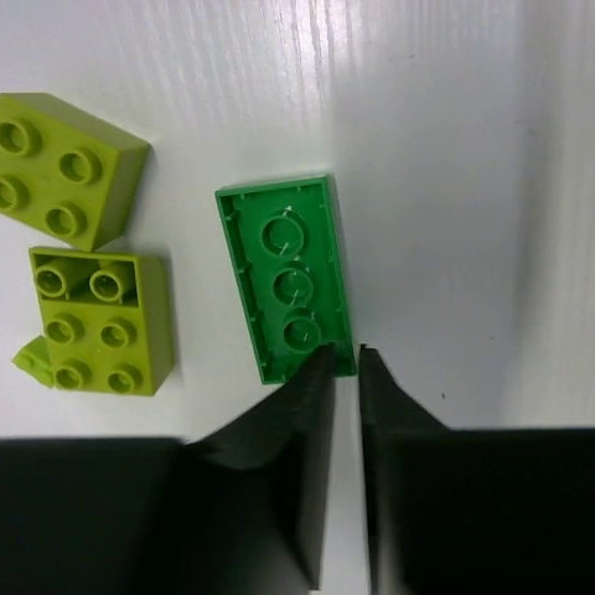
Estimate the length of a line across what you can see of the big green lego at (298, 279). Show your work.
Real span ≈ 3.1 cm
Edges: (240, 288), (341, 273)
Apparent span = √((341 − 240)² + (288 − 273)²) = 102 px
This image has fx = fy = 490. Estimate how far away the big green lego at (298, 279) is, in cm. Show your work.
Distance from the camera = focal length × real span ÷ apparent span = 490 × 3.1 ÷ 102 = 14.9 cm
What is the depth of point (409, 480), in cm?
4.0
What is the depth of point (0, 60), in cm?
13.3
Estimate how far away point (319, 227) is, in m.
0.144
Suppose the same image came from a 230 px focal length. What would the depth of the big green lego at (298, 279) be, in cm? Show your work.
Distance from the camera = focal length × real span ÷ apparent span = 230 × 3.1 ÷ 102 = 7.0 cm
